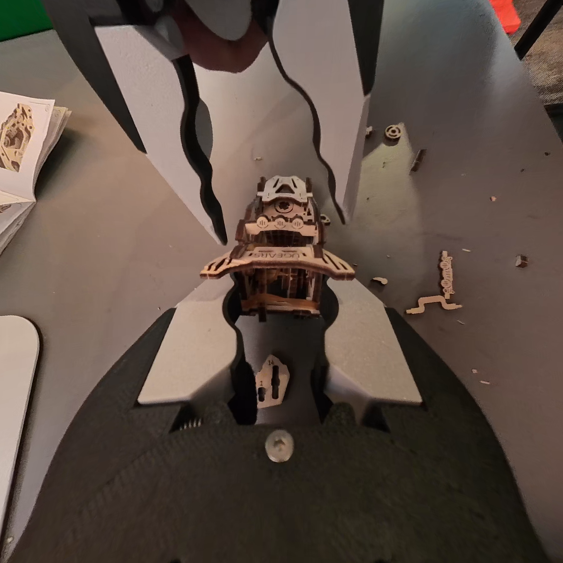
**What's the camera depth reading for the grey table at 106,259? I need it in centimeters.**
18.5

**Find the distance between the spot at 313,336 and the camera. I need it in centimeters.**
15.4

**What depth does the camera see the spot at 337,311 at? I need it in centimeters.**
9.0

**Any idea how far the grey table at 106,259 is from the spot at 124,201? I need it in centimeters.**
5.2

